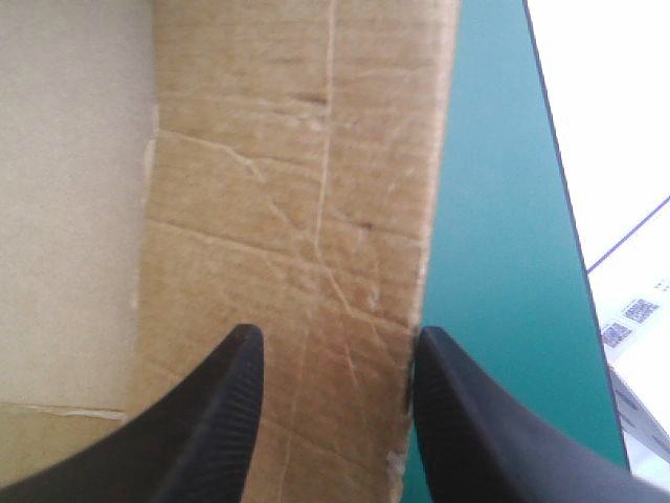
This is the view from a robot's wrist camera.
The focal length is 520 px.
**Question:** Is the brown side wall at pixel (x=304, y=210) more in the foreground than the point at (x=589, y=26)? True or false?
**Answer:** True

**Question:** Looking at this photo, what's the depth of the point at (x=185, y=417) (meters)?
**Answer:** The point at (x=185, y=417) sits 0.079 meters from the camera.

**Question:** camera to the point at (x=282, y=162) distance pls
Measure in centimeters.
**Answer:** The depth of the point at (x=282, y=162) is 14.3 centimeters.

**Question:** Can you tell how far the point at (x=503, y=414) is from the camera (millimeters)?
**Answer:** From where the picture was taken, the point at (x=503, y=414) is about 83 millimeters away.

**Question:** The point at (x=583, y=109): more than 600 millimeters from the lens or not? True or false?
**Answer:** False

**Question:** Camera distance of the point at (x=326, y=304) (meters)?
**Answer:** From where the picture was taken, the point at (x=326, y=304) is about 0.136 meters away.

